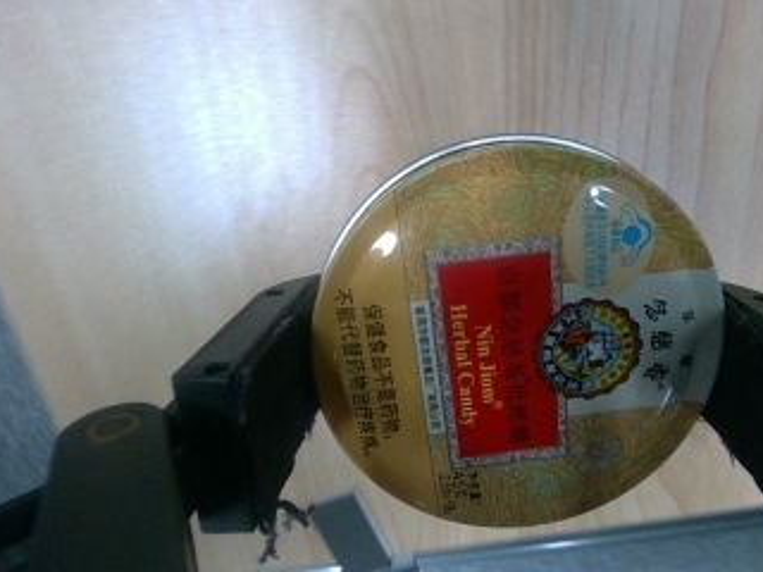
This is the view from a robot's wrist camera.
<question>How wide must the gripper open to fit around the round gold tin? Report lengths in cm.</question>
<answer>The real-world width of the round gold tin is close to 6.7 cm.</answer>
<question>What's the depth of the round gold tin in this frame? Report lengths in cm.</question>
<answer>Relative to the camera, the round gold tin sits at a depth of 8.1 cm.</answer>
